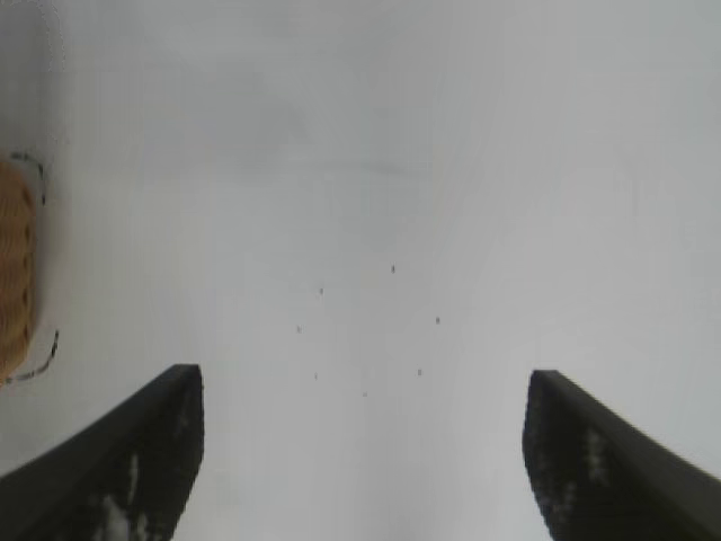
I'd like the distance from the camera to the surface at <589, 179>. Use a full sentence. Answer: The depth of the surface at <589, 179> is 14.5 in.
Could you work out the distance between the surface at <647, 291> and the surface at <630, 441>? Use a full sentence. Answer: A straight line from the surface at <647, 291> to the surface at <630, 441> would be 12.2 in long.
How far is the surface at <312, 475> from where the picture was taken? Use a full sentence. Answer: From the viewpoint of this photo, the surface at <312, 475> is 13.9 in away.
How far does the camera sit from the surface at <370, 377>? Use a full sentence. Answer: The camera sees the surface at <370, 377> at a depth of 14.0 in.
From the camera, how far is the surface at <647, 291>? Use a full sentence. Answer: The depth of the surface at <647, 291> is 14.5 in.
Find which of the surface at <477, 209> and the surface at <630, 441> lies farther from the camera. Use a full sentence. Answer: Of the two, the surface at <477, 209> and the surface at <630, 441>, the farther is the surface at <477, 209>.
